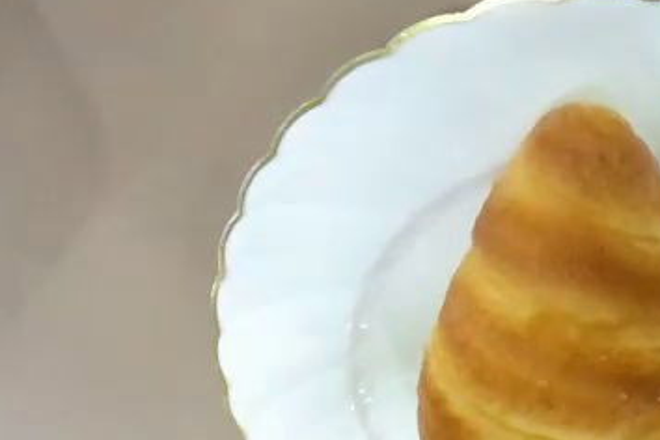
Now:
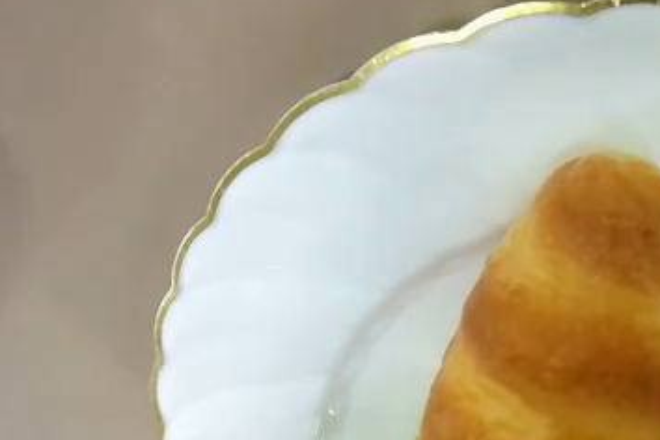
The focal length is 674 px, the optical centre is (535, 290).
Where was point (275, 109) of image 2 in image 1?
[325, 71]
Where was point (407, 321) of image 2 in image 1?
[426, 240]
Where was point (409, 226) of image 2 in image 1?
[429, 163]
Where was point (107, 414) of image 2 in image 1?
[168, 330]
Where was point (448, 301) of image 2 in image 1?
[459, 224]
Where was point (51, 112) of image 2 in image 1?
[135, 73]
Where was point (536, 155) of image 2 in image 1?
[526, 108]
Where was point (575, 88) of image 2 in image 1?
[555, 56]
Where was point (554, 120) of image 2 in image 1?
[540, 80]
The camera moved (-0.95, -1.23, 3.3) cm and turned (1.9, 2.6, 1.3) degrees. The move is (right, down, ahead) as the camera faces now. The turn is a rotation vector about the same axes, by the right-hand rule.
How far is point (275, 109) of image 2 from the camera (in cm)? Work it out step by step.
Match in image 1: (325, 71)
Lens distortion: too large to triangulate
Depth by eye ≈ 12.2 cm
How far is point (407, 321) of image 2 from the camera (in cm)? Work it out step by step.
Match in image 1: (426, 240)
Lens distortion: small
With the camera's turn undone = (426, 240) rotated by (-1.9, -2.6, -1.3) degrees = (394, 265)
Shift in y = 265 − 321 = -56 px
Pixels from centre = 265 − 290 = -25 px
Depth = (focal length × move down − pixels from centre × move ahead) ÷ shift = (674 × (-1.23) − (-25) × 3.3) ÷ (-56) = (-829.02 − (-82.5)) ÷ (-56) = -746.52 ÷ (-56) = 13.3 cm
